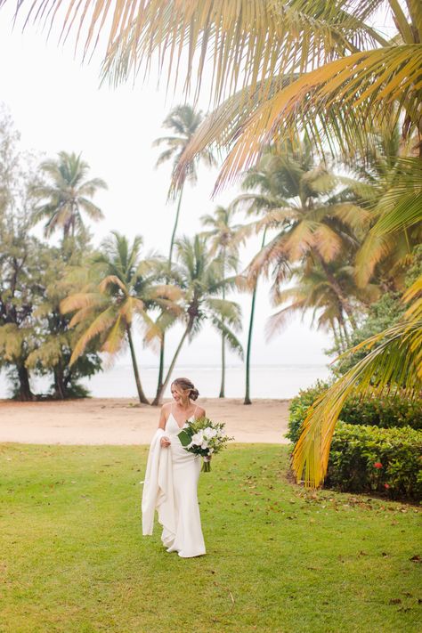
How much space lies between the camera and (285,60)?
3510 millimetres

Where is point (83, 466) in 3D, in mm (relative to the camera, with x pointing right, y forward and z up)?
(-2618, 11539, -3064)

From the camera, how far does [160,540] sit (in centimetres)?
688

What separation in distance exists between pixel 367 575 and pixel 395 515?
2227 mm

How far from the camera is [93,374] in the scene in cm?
3425

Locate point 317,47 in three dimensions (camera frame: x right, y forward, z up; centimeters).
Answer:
(73, 384, 184)

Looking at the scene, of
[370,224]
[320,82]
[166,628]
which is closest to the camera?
[320,82]

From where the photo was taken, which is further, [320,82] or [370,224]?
[370,224]

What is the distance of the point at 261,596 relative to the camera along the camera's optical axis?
17.2 feet

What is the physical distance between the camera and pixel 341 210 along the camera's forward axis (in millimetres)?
23438

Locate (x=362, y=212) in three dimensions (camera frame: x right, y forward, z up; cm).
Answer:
(573, 2125, 393)

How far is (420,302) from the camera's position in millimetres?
3408

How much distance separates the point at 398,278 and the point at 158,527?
58.4 ft

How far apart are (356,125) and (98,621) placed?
4.60m

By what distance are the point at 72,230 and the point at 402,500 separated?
29524mm

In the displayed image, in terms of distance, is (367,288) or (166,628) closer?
(166,628)

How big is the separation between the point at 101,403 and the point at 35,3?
2895 cm

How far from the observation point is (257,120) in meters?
3.24

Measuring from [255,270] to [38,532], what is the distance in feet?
61.2

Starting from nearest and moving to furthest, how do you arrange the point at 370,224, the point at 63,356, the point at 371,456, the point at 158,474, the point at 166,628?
the point at 166,628
the point at 158,474
the point at 371,456
the point at 370,224
the point at 63,356

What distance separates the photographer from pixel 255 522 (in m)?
7.66

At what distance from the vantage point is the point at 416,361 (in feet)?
12.4

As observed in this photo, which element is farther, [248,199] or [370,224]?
[248,199]
